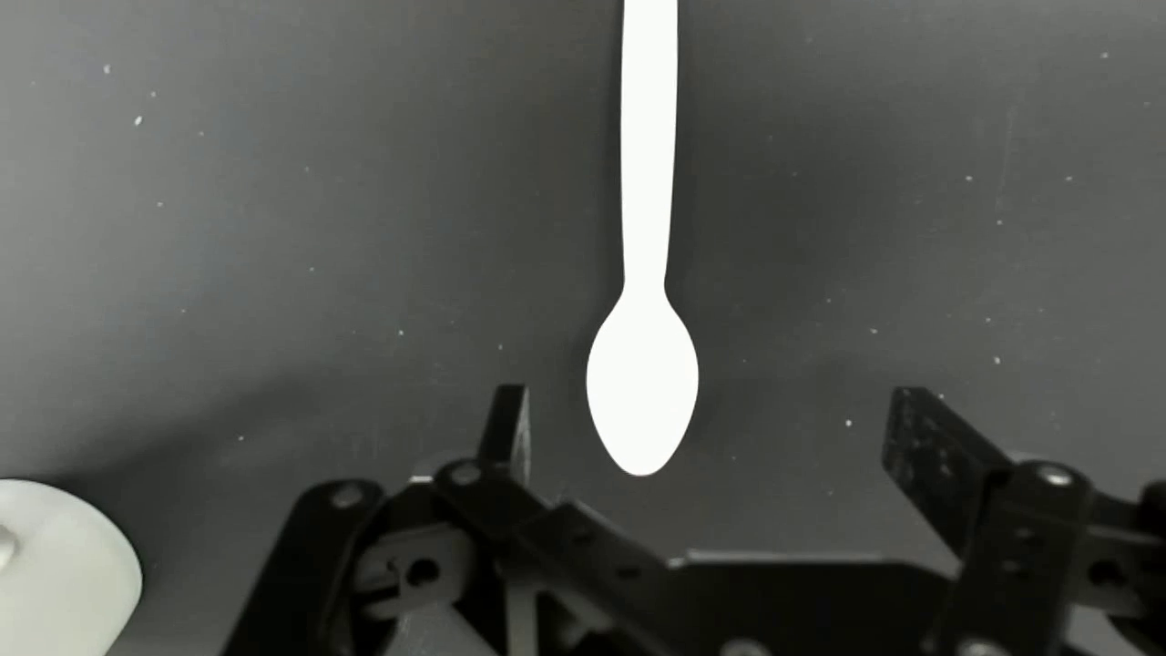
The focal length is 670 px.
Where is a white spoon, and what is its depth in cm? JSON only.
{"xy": [641, 363], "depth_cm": 18.7}
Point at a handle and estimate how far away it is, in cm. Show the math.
Location: (653, 201)
Edge pixels: (620, 144), (674, 145)
Apparent size = √((674 - 620)² + (145 - 144)²) = 54 px
True size ≈ 1.4 cm
Distance from the camera = focal length · true size / apparent size = 670 · 1.4 / 54 = 17.4 cm
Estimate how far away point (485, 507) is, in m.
0.105
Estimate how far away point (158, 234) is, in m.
0.185
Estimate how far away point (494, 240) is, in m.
0.185
